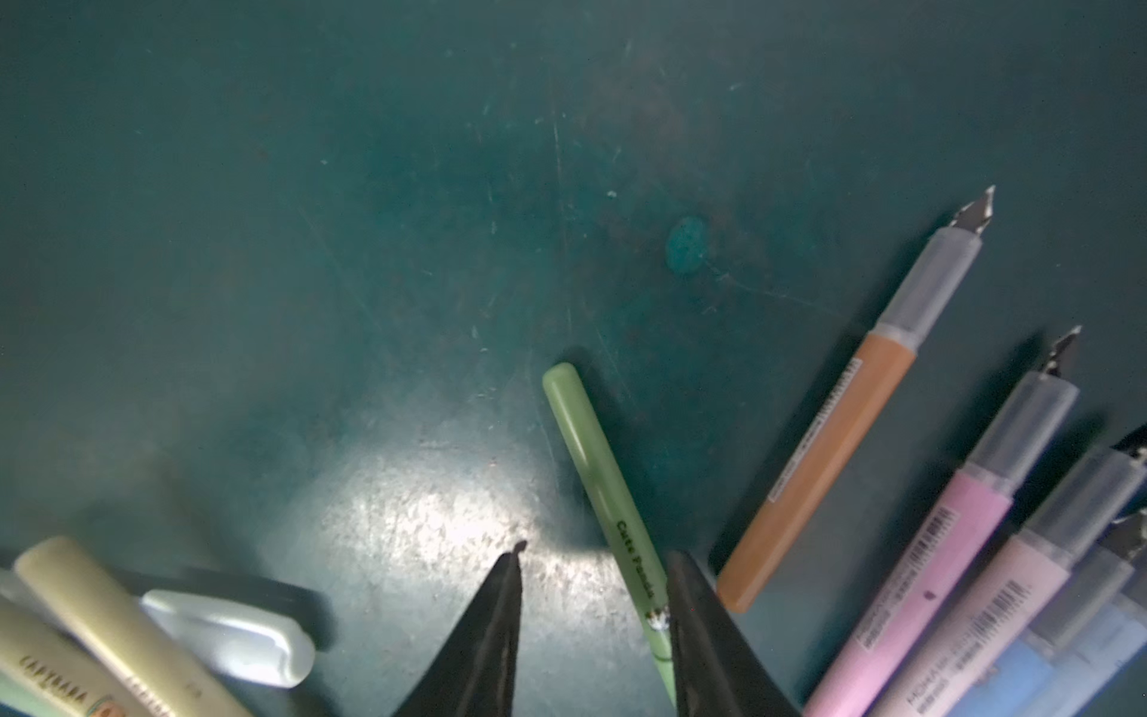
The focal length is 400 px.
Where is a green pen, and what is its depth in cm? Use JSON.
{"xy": [643, 573], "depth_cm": 10.9}
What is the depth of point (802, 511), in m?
0.107
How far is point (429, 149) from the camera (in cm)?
11.9
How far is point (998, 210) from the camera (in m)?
0.109
